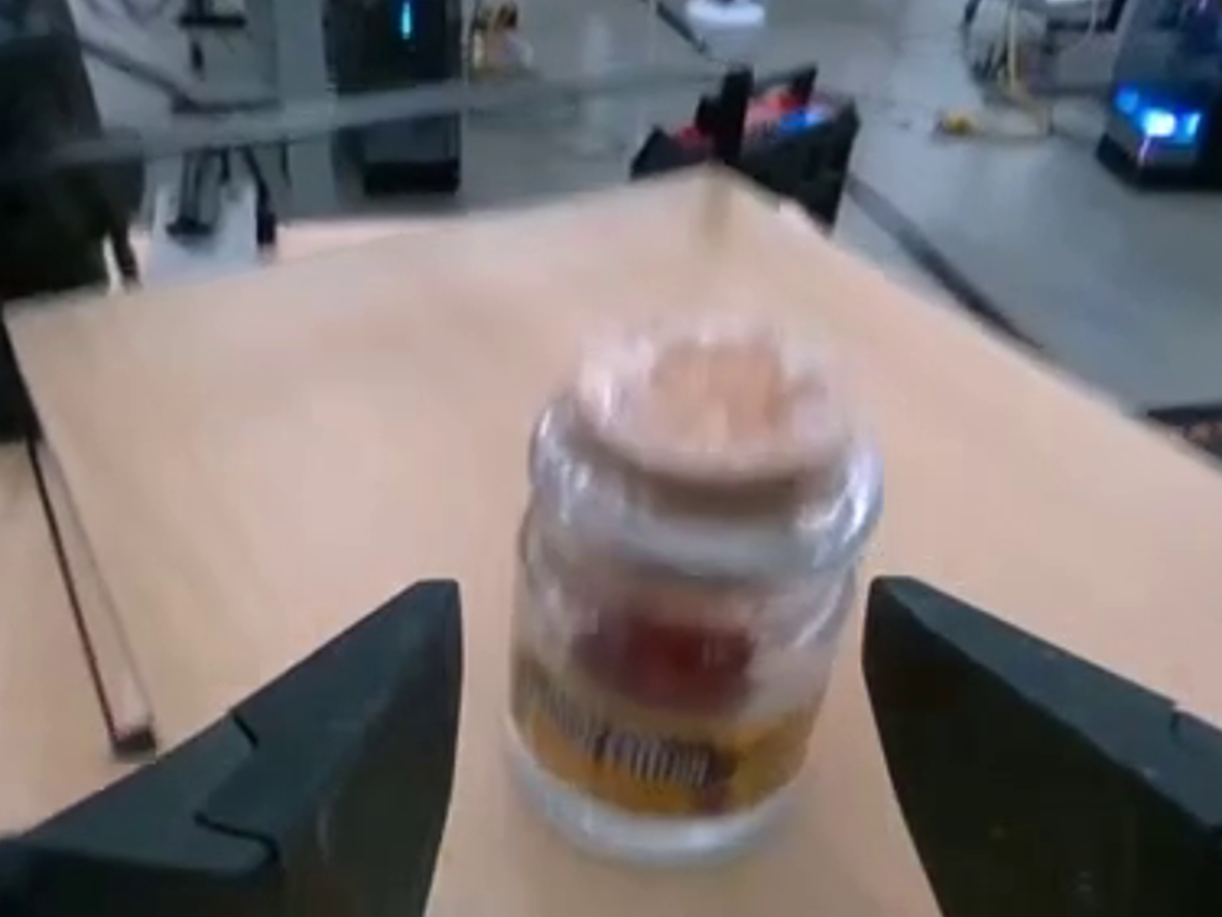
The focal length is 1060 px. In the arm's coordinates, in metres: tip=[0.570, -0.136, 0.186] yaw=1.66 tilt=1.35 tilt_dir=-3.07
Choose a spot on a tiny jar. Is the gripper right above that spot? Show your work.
Tiny jar: pixel (687, 593)
Going straight down, the gripper lands at: (670, 649)
Error right in the picture ≈ 0.000 m
Error up in the picture ≈ -0.005 m (measured in the arm's xy plane; from this camera angle, the point appears above the landing spot)
Picture right, in the arm's axes = (cos(yaw), sin(yaw)) = (cos(1.66), sin(1.66)) = (-0.089, 0.996)
Picture up, in the arm's axes = (-sin(yaw), cos(yaw)) = (-0.996, -0.089)
Move = error right × picture right + error up × picture up = 0.000 × (-0.089, 0.996) + (-0.005) × (-0.996, -0.089) = (0.005, 0.000) m
Goal = tip + move = (0.570, -0.136) + (0.005, 0.000) = (0.575, -0.136) m
Distance to move = √(0.005² + 0.000²) = 0.005 m
Lined up (within 0.02 m)? 0.005 < 0.02, so yes
